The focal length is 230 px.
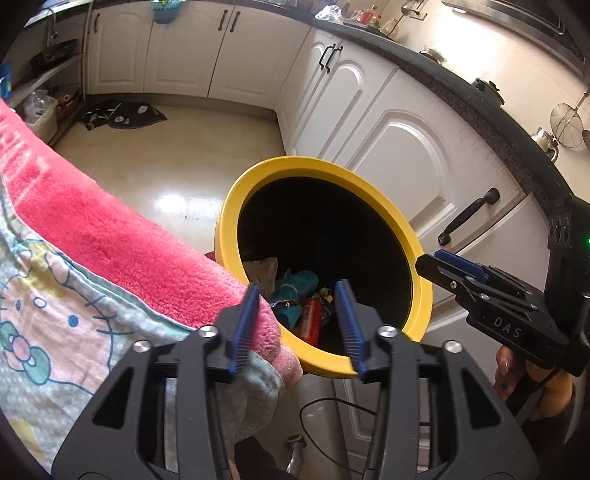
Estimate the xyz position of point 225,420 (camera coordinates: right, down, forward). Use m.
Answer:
(-0.031, 0.085, 0.075)

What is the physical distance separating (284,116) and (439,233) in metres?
1.033

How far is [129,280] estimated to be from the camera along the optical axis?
0.095 meters

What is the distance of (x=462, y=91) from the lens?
0.731ft

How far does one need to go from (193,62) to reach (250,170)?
3.858 feet

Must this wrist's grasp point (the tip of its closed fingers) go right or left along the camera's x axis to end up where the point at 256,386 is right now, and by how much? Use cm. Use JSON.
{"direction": "left", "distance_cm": 1.8}

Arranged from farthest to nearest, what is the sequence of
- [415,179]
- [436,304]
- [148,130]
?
[148,130] > [415,179] > [436,304]

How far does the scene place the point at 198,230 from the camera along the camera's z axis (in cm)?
76.8

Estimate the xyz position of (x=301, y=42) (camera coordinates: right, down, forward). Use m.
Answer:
(0.040, -1.024, 0.887)

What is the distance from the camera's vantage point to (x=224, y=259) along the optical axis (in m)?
0.173

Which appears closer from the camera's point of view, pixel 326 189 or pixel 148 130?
pixel 326 189

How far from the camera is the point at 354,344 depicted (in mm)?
80

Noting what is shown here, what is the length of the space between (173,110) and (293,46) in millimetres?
778

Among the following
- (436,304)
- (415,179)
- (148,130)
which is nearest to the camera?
(436,304)

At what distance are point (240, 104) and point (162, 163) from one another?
2.073 ft

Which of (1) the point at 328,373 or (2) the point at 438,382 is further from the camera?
(1) the point at 328,373

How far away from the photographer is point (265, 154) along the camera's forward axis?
44.27 inches

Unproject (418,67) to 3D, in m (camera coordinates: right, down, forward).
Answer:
(0.239, -0.323, 0.300)

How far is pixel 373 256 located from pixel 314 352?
8.97 inches

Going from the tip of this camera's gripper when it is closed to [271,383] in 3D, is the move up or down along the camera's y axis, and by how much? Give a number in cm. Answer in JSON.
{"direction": "down", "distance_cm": 4.3}

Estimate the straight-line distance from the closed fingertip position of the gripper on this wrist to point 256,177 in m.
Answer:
0.154

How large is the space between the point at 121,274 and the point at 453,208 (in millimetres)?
398

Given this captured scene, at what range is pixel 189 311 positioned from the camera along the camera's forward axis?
10.1 cm

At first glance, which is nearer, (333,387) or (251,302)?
(251,302)

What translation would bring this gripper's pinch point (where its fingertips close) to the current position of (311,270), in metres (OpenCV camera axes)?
(0.034, 0.035, 0.313)

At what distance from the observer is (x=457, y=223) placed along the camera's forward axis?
0.861 feet

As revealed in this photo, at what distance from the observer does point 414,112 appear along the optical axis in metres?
0.353
